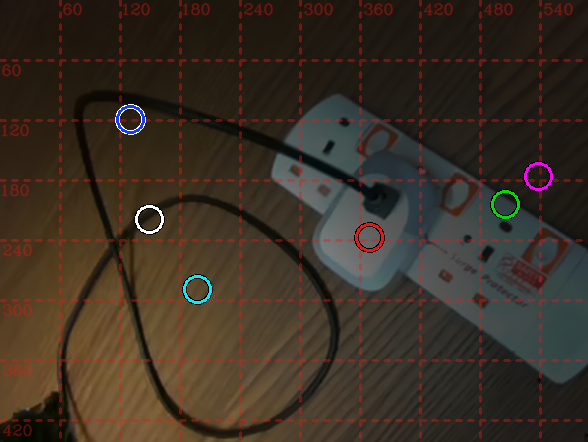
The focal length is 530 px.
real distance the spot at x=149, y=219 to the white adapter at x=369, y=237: 197 millimeters
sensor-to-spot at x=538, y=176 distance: 281 millimeters
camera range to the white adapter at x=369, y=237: 262 millimeters
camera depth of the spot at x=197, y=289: 377 millimeters
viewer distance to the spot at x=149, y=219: 398 millimeters
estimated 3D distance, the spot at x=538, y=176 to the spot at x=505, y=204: 31 millimeters
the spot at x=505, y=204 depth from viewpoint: 269 millimeters
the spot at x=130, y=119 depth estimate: 406 millimeters
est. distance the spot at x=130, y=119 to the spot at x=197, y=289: 137 millimeters
